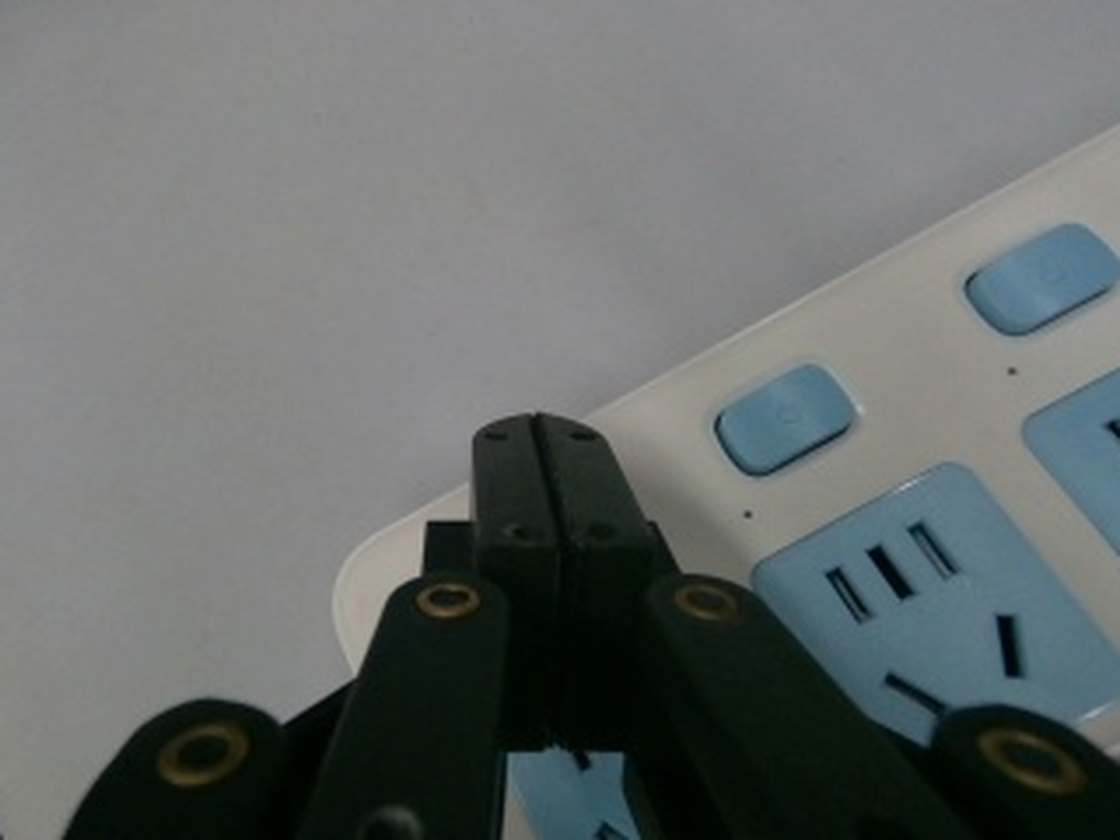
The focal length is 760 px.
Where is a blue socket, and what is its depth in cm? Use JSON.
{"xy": [939, 607], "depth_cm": 9.9}
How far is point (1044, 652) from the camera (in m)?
0.095
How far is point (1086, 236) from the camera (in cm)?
10.7
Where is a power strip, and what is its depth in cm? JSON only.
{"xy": [939, 435], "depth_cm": 10.5}
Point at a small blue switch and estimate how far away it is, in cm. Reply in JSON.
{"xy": [785, 418], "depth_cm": 11.0}
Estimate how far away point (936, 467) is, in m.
0.104
